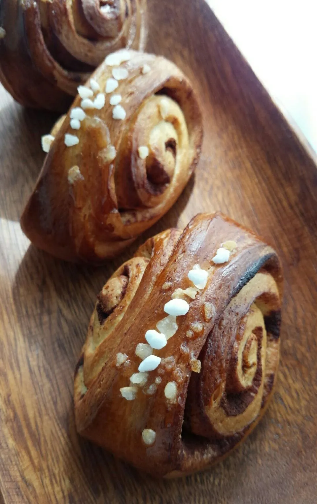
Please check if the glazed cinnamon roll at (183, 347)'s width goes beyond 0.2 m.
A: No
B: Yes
A

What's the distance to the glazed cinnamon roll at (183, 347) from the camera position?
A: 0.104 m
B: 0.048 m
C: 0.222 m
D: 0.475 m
C

